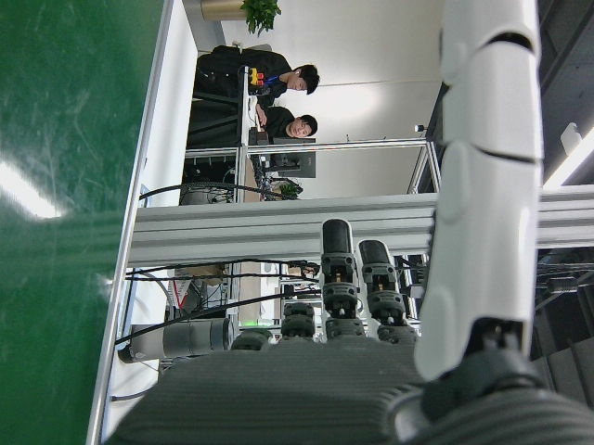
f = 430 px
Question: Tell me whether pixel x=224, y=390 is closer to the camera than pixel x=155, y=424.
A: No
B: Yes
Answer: A

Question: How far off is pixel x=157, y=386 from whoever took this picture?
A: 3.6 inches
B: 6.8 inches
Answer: B

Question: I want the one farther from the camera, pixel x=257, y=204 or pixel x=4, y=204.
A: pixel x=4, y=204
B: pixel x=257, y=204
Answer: B

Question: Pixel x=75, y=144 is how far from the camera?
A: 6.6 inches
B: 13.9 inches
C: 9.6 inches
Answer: C

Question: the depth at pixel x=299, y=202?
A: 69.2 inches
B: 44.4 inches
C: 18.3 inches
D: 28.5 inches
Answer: C

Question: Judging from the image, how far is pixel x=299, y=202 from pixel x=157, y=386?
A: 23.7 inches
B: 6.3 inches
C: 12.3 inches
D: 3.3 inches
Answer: C

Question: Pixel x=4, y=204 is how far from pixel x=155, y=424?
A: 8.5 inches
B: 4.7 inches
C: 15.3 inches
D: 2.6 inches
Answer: B

